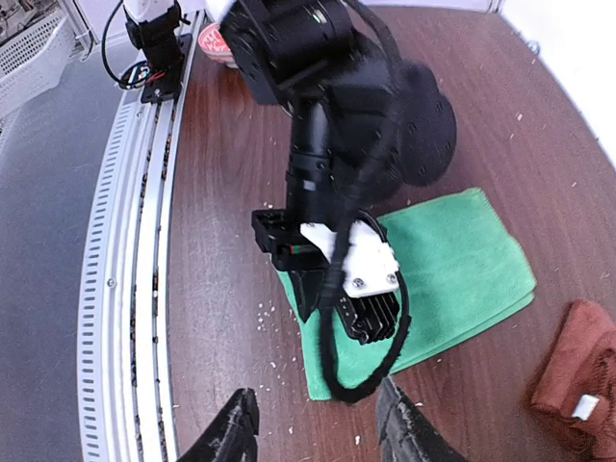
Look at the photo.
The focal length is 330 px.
### how far away is the point at x=51, y=134 from the camera in this shot
46.1 centimeters

### The point at x=202, y=43 — depth?
44.9 centimeters

### The point at x=199, y=187 or the point at x=302, y=442, farther from camera?
the point at x=199, y=187

### Camera-wise, the point at x=65, y=329 or the point at x=296, y=71, which is closer?
the point at x=296, y=71

